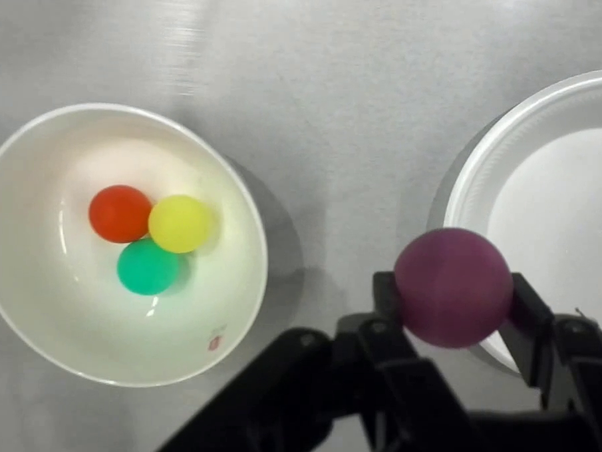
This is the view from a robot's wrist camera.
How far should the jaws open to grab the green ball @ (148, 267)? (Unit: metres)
0.040
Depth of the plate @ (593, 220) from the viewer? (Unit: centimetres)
35.4
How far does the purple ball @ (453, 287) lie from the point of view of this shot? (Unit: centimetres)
15.1
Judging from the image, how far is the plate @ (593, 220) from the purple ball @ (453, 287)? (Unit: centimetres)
25.0
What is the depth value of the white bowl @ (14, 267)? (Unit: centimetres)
31.5
